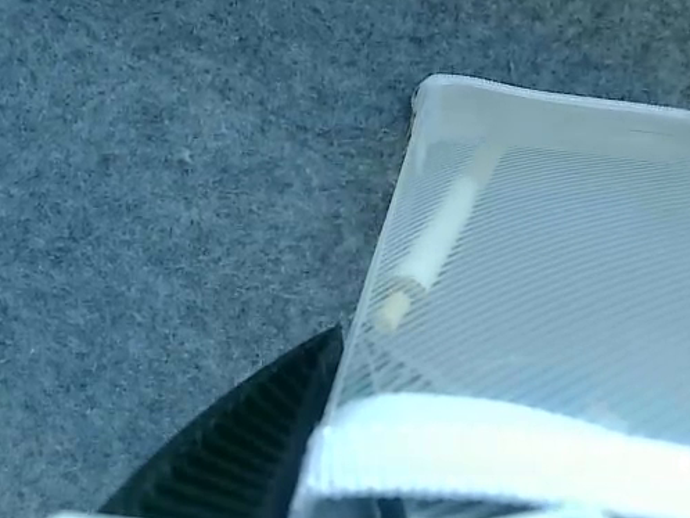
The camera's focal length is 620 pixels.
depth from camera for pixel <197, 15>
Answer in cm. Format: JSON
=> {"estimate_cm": 25.9}
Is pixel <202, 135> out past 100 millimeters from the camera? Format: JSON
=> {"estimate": true}
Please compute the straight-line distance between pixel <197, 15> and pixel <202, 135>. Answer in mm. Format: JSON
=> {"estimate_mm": 48}
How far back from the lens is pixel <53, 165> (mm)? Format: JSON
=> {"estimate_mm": 262}
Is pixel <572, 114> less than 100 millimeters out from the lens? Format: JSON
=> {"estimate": false}
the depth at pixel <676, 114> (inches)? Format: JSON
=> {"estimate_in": 9.8}
